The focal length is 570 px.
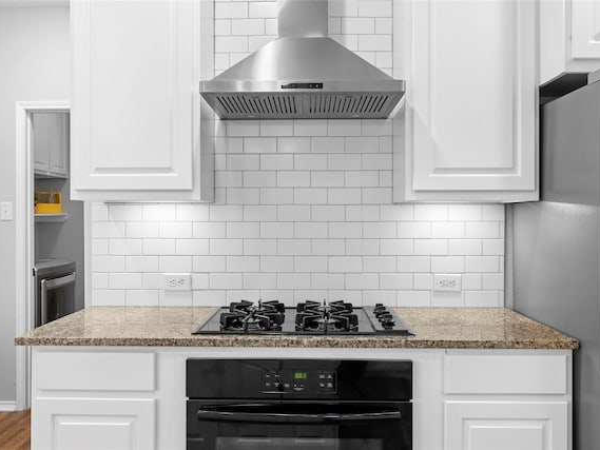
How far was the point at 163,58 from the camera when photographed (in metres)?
2.25

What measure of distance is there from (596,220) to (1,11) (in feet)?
12.8

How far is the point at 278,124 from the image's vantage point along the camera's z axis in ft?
8.50

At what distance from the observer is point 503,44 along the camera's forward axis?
86.7 inches

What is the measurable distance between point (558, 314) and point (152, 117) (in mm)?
1693

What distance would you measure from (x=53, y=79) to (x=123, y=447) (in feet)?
9.24

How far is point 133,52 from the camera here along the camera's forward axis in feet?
7.38

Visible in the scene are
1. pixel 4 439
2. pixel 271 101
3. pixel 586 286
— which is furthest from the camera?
pixel 4 439

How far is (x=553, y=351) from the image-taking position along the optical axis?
1.92 m

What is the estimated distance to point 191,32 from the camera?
7.40 feet

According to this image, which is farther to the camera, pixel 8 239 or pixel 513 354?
pixel 8 239

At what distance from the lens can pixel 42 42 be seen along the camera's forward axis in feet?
12.7

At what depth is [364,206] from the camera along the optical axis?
2.60m

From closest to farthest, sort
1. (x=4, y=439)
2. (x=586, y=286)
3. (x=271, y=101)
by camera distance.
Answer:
1. (x=586, y=286)
2. (x=271, y=101)
3. (x=4, y=439)

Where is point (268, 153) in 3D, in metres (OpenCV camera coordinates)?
(-0.14, -0.33, 2.60)

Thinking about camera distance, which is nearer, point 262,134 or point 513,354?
point 513,354

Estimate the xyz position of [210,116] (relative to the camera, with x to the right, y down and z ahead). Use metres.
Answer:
(-0.38, -0.47, 2.44)

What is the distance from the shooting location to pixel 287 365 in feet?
6.30

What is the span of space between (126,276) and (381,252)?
1.17 meters

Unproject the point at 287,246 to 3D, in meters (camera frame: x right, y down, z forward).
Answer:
(-0.06, 0.10, 2.60)

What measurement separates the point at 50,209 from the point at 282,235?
9.28 feet

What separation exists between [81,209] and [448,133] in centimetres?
364

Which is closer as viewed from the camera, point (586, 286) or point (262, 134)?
point (586, 286)
